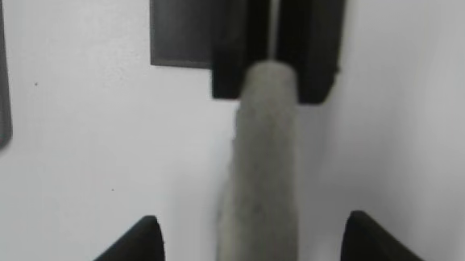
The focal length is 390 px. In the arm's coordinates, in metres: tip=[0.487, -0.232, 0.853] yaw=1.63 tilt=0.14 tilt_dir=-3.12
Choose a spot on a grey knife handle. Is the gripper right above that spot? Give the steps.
Grey knife handle: at (259, 228)
Spot straight below the gripper: (251, 174)
Offset right in the picture ≈ 0.000 m
Offset up in the picture ≈ 0.031 m, ignoring height (the point only appears below the landing spot because of the viewpoint)
Picture right, in the arm's axes = (cos(yaw), sin(yaw)) = (cos(1.63), sin(1.63)) = (-0.059, 0.998)
Picture up, in the arm's axes = (-sin(yaw), cos(yaw)) = (-0.998, -0.059)
Move = offset right · picture right + offset up · picture up = 0.000 · (-0.059, 0.998) + 0.031 · (-0.998, -0.059) = (-0.031, -0.002) m
Goal = tip + move = (0.487, -0.232) + (-0.031, -0.002) = (0.456, -0.234) m
Length of the move = √((-0.031)² + (-0.002)²) = 0.031 m
Lined up (within 0.02 m)? 0.031 ≥ 0.02, so no
